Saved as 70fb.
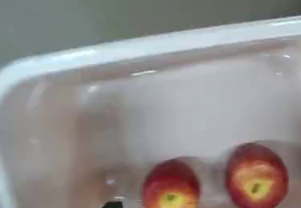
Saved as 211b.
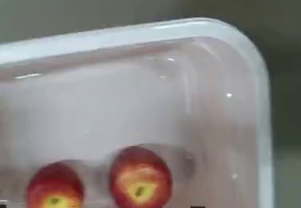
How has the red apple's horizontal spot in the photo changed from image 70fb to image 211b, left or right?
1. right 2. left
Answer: 2
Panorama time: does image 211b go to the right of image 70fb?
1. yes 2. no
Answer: 1
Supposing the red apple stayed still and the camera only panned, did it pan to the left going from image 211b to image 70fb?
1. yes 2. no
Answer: 1
